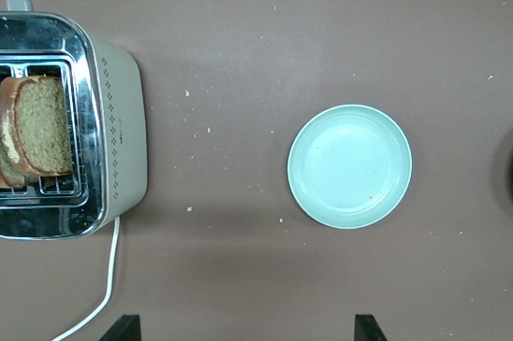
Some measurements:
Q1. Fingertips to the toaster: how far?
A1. Roughly 38.8 centimetres.

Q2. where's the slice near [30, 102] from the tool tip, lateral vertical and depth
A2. Left: 23.4 centimetres / up: 12.8 centimetres / forward: 21.1 centimetres.

